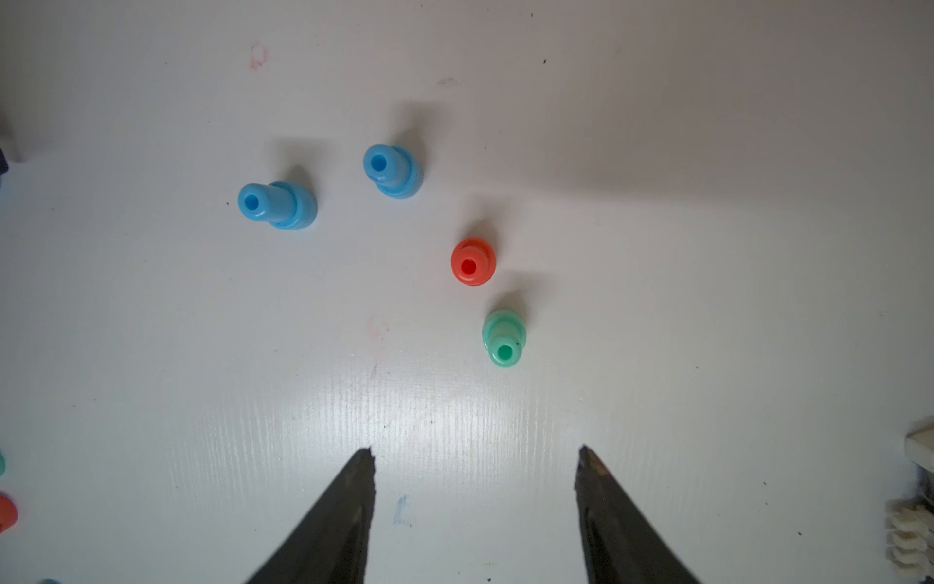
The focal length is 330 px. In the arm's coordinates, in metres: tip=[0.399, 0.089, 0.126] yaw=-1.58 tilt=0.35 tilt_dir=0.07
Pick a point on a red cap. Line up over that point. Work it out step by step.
Red cap: pixel (472, 258)
Where the gripper would land: (482, 347)
Gap right in the picture: about -0.006 m
Gap up in the picture: about 0.055 m
Picture right, in the arm's axes = (cos(yaw), sin(yaw)) = (cos(-1.58), sin(-1.58)) = (-0.009, -1.000)
Picture up, in the arm's axes = (-sin(yaw), cos(yaw)) = (1.000, -0.009)
Move = gap right * picture right + gap up * picture up = -0.006 * (-0.009, -1.000) + 0.055 * (1.000, -0.009) = (0.055, 0.006) m
Goal = tip + move = (0.399, 0.089) + (0.055, 0.006) = (0.454, 0.095) m
Distance to move = sqrt(0.055^2 + 0.006^2) = 0.055 m
Lined up before moving (within 0.02 m)? 0.055 >= 0.02, so no
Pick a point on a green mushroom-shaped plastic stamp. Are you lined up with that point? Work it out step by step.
Green mushroom-shaped plastic stamp: pixel (504, 327)
Where the gripper would land: (482, 347)
Gap right in the picture: about 0.013 m
Gap up in the picture: about 0.018 m
Picture right, in the arm's axes = (cos(yaw), sin(yaw)) = (cos(-1.58), sin(-1.58)) = (-0.009, -1.000)
Picture up, in the arm's axes = (-sin(yaw), cos(yaw)) = (1.000, -0.009)
Move = gap right * picture right + gap up * picture up = 0.013 * (-0.009, -1.000) + 0.018 * (1.000, -0.009) = (0.018, -0.013) m
Goal = tip + move = (0.399, 0.089) + (0.018, -0.013) = (0.417, 0.076) m
Distance to move = sqrt(0.018^2 + (-0.013)^2) = 0.022 m
Lined up (within 0.02 m)? 0.022 >= 0.02, so no
